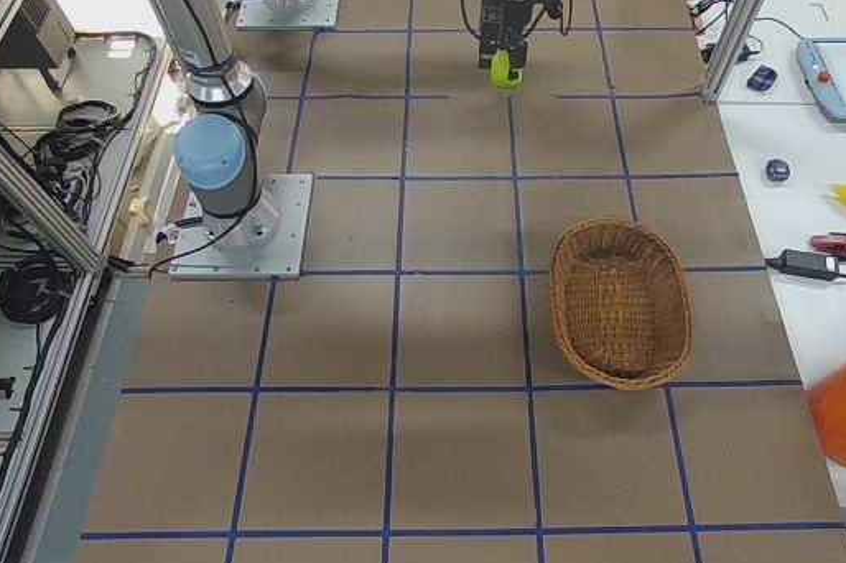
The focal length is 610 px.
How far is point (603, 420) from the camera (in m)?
1.032
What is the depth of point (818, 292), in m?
1.243
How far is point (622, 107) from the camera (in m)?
1.399
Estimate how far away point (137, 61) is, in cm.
246.4
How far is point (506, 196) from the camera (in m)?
1.271
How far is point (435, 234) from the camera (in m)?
1.230
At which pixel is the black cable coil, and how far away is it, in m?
(33, 290), 1.970 m
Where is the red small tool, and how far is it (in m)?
(836, 244), 1.274 m
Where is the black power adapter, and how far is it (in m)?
(792, 262), 1.257 m
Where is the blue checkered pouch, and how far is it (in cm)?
(764, 78), 152.2 cm
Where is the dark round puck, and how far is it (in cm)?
(776, 170), 138.7 cm
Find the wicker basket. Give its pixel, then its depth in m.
(621, 293), 1.136 m
